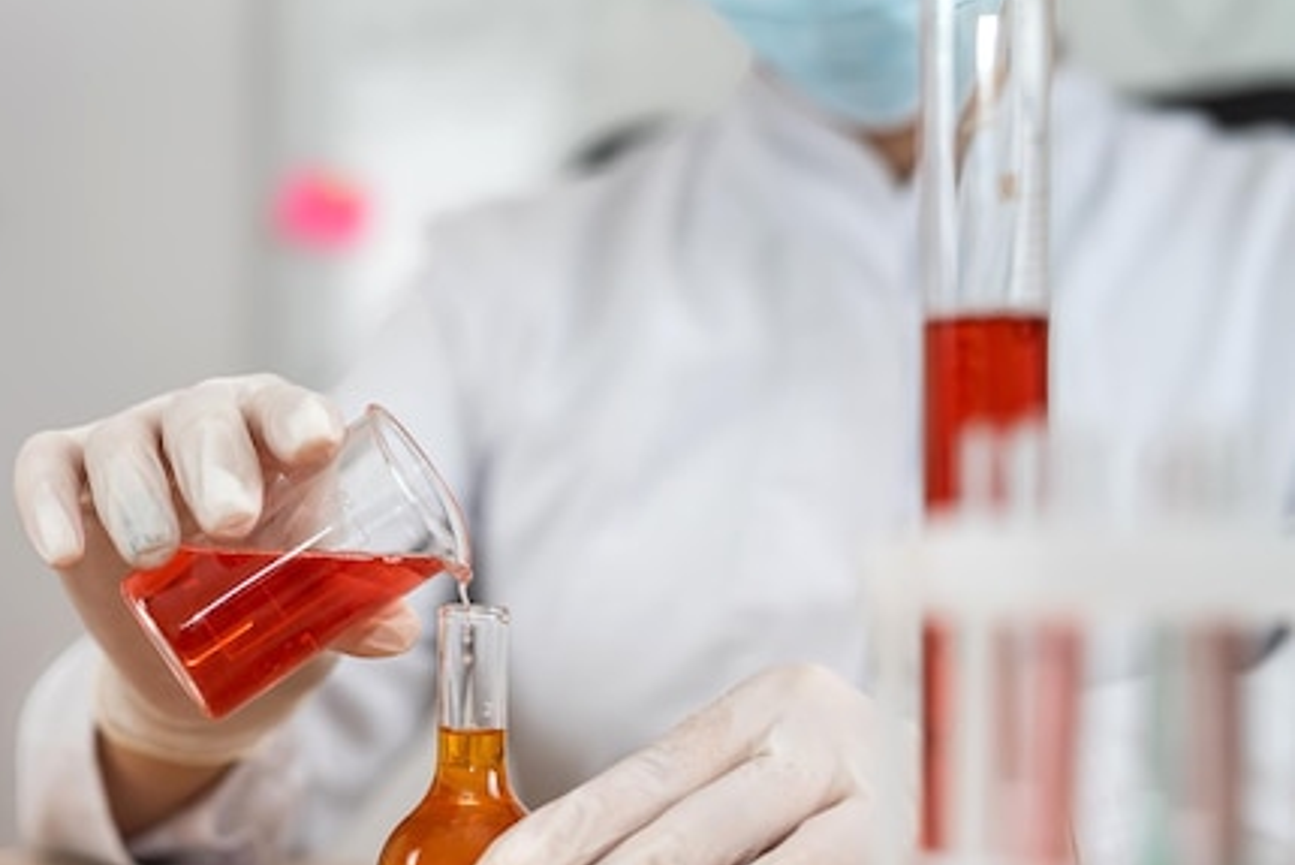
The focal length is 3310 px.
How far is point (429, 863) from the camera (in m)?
0.97
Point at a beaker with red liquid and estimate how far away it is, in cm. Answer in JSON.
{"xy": [302, 568], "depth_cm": 97.0}
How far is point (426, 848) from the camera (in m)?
0.98
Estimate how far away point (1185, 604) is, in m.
0.71
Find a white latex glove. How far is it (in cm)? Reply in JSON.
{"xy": [718, 818], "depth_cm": 99.5}
